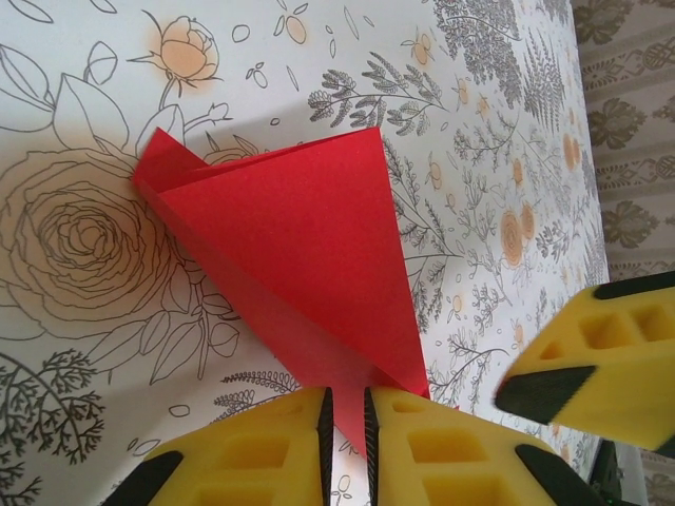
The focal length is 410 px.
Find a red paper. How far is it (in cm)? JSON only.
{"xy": [307, 242], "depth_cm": 11.2}
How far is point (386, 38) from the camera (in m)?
0.18
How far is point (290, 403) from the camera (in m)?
0.08
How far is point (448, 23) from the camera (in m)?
0.24
